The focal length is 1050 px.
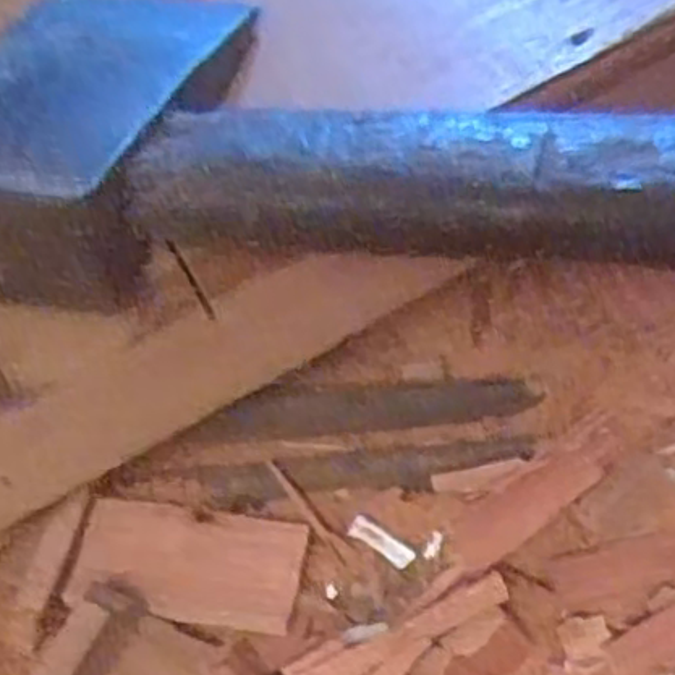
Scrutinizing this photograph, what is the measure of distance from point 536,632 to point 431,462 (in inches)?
2.31

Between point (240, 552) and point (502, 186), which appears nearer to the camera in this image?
point (502, 186)

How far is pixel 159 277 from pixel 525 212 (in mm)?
92

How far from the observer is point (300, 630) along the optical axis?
28.5cm

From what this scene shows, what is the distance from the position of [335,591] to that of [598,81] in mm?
159

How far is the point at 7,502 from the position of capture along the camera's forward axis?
274 mm

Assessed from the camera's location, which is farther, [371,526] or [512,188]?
[371,526]

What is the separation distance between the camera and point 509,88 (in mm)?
284

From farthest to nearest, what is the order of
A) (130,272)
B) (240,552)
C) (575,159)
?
(240,552) > (130,272) > (575,159)

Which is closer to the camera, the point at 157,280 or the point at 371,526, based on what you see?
the point at 157,280

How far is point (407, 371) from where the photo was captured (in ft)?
1.090

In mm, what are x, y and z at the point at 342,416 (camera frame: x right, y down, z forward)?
(2, 25, 326)

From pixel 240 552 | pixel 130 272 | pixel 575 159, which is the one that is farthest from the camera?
pixel 240 552

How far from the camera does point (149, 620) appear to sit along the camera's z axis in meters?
0.286

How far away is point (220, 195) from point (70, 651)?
12.4cm

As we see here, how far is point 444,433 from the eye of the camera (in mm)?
322

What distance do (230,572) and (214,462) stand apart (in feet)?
0.134

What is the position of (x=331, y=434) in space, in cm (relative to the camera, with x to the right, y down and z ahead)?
(-0.2, 3.0, 32.5)

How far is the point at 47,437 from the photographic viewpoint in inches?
10.56

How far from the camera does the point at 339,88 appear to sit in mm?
303

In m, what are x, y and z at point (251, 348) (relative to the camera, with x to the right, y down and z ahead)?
(-0.022, 0.003, 0.282)

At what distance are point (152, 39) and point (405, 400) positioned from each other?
12.6 centimetres

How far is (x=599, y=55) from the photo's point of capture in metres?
0.285
